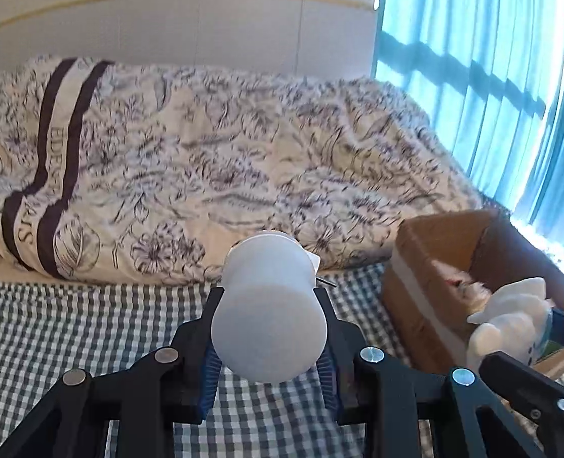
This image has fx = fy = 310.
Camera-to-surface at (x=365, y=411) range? 0.069 m
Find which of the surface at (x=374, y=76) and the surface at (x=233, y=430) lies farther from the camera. the surface at (x=374, y=76)
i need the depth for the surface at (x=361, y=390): 0.072 m
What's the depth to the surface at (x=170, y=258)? 0.459 m
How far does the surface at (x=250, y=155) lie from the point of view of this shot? 0.648 m
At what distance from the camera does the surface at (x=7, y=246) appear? 0.395 m
